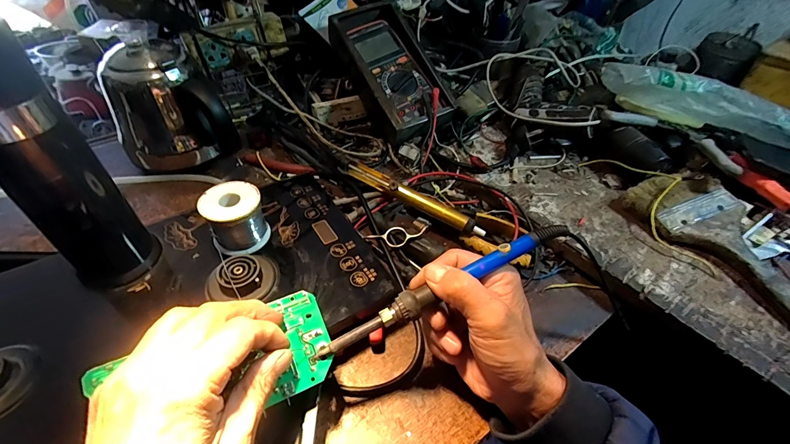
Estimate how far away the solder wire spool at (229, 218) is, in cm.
33.9
